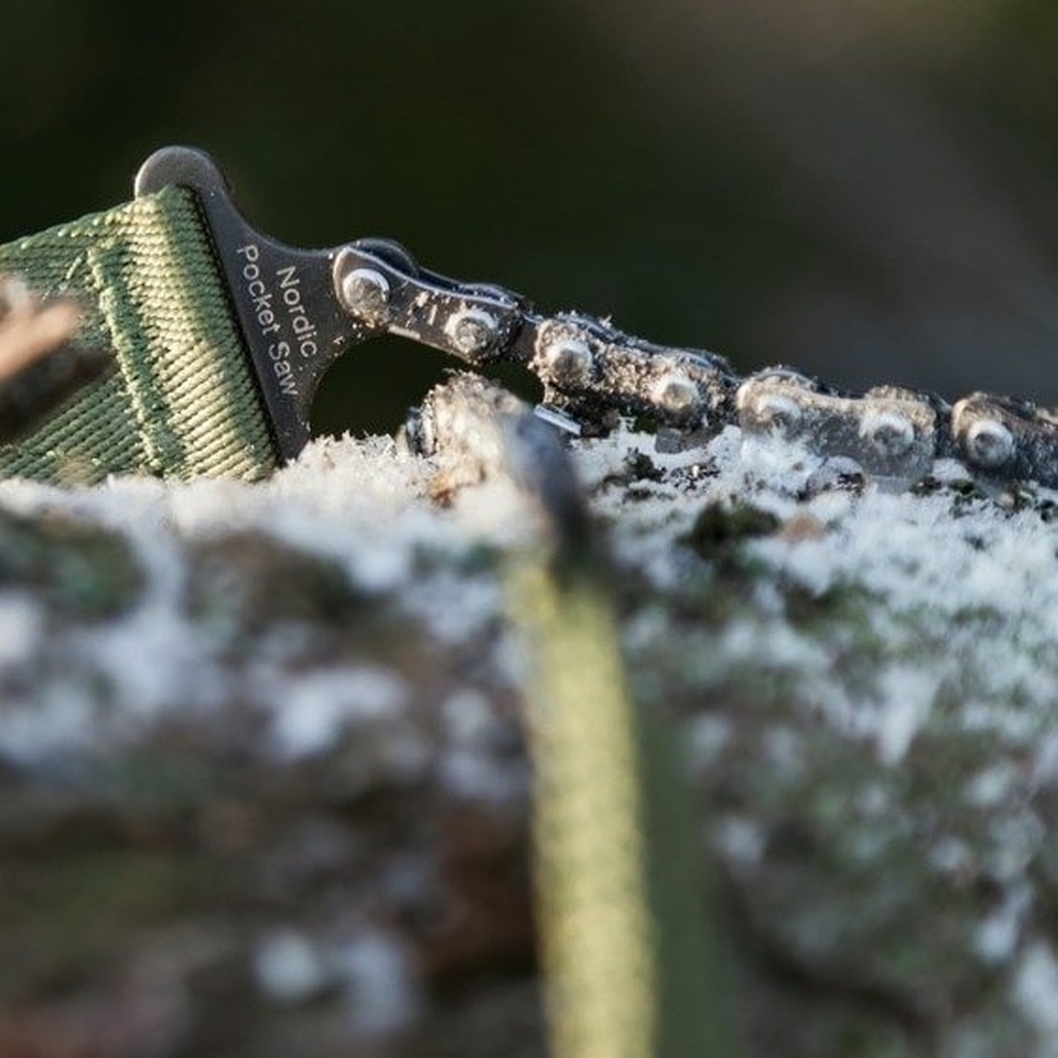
the chain cutting tooth @ x=844, y=423 camera range: 22.1 cm
viewer distance to the saw chain: 23.1 cm
pixel x=895, y=871 camera depth: 16.7 cm
pixel x=145, y=450/pixel x=365, y=626 farther from lens: Pixel x=145, y=450
distance from the chain cutting tooth @ x=844, y=423 to the saw chain @ x=581, y=357: 2.6 cm
line length pixel x=895, y=871 to pixel x=145, y=450: 10.2 cm
